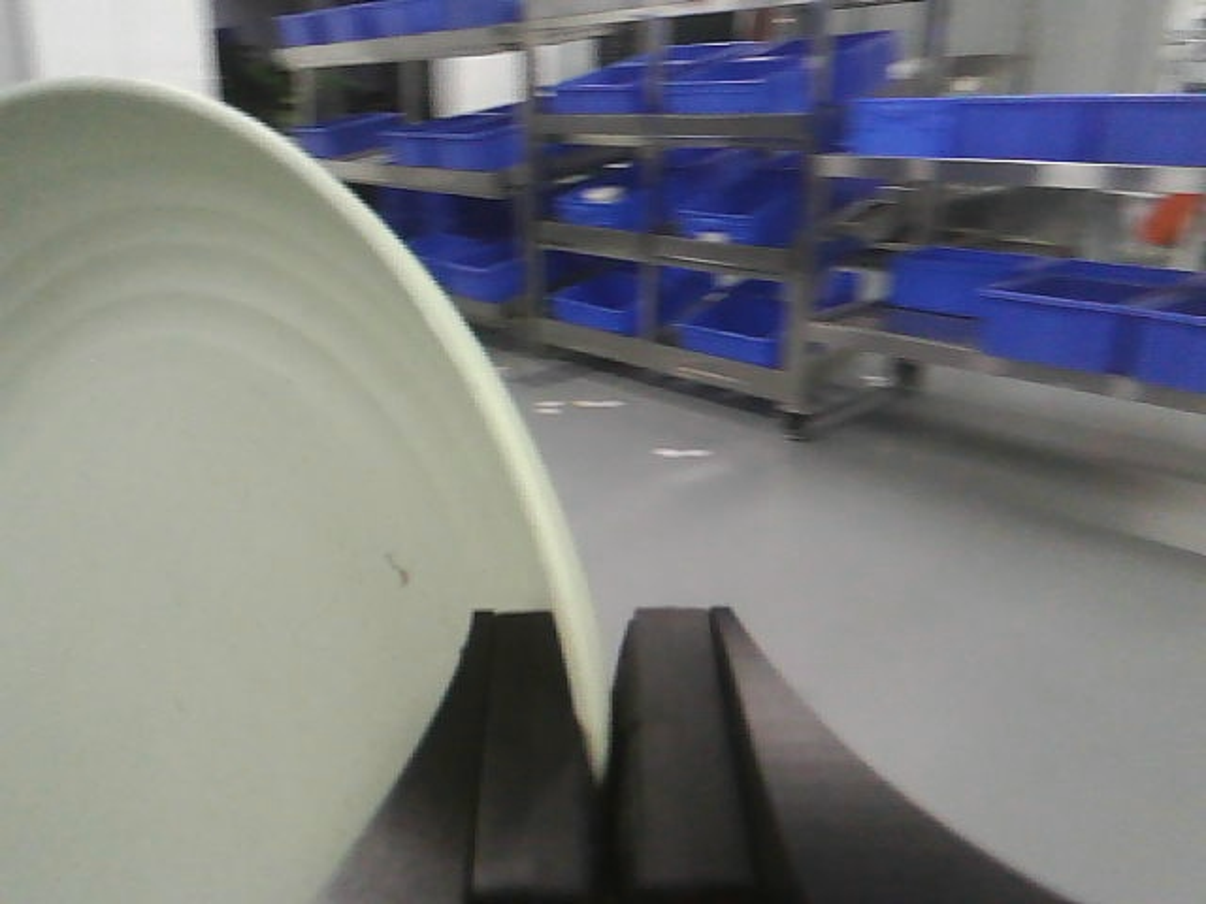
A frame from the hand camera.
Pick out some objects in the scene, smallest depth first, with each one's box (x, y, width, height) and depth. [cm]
1. blue plastic bin: [1131, 279, 75, 115]; 213.1 cm
2. blue plastic bin: [1093, 94, 113, 72]; 213.6 cm
3. blue plastic bin: [982, 260, 209, 113]; 227.0 cm
4. blue plastic bin: [952, 96, 150, 66]; 242.3 cm
5. blue plastic bin: [844, 98, 111, 60]; 264.0 cm
6. blue plastic bin: [891, 247, 159, 71]; 287.1 cm

